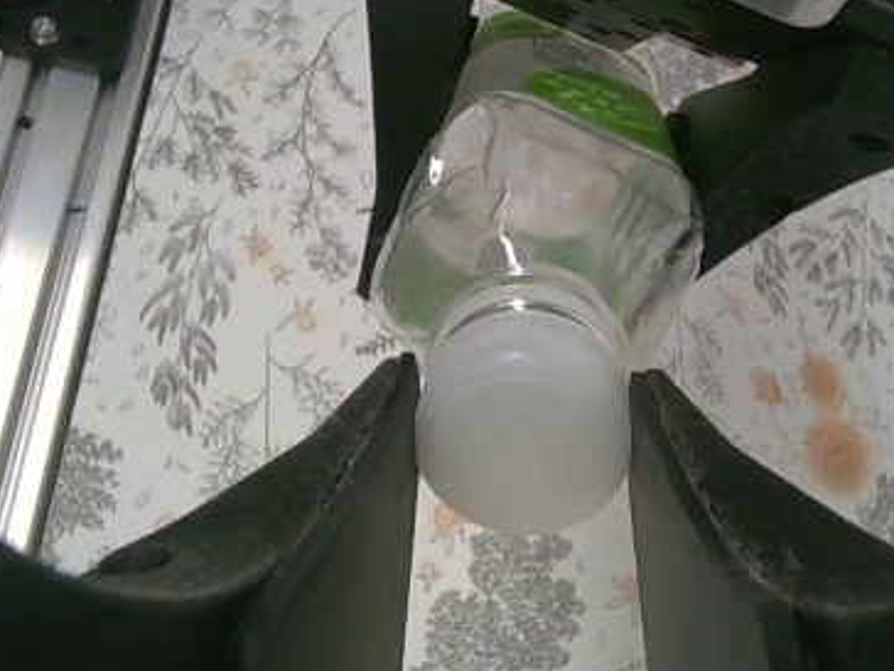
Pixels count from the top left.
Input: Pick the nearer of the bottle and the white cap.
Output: white cap
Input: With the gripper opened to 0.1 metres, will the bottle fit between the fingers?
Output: Yes.
